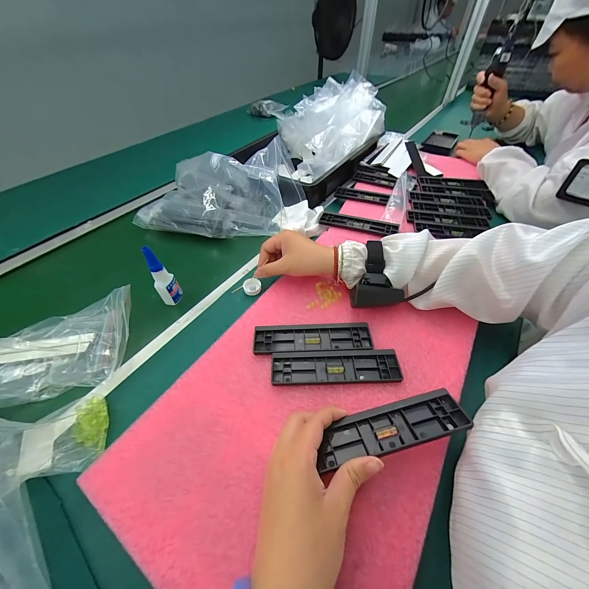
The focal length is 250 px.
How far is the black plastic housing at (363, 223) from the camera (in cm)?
52.5
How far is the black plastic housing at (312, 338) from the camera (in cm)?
34.7
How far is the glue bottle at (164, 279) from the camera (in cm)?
40.8
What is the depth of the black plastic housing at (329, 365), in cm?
31.9
